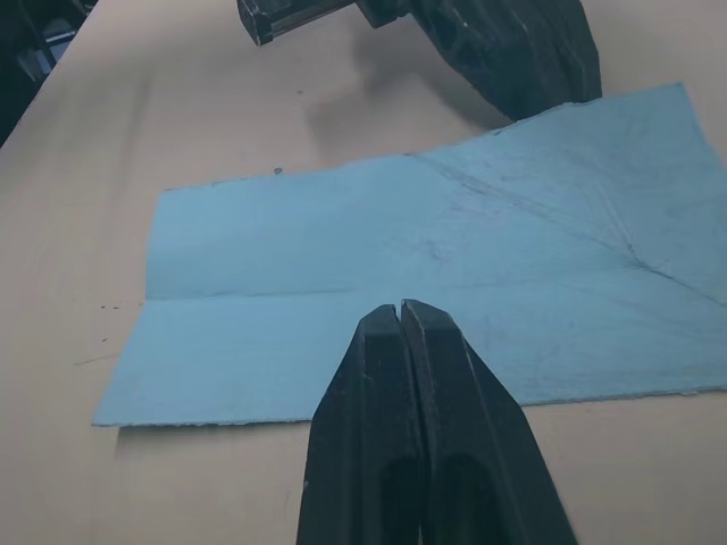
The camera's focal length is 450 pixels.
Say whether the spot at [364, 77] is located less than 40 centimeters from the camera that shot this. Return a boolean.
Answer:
true
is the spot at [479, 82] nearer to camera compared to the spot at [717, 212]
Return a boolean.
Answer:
false
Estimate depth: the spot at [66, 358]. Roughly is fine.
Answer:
~12 centimeters
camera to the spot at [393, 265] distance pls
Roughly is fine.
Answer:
~12 centimeters
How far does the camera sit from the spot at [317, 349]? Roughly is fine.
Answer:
~10 centimeters
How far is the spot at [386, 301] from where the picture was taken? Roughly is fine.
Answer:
~11 centimeters
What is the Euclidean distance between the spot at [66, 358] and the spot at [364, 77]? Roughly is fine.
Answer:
~14 centimeters
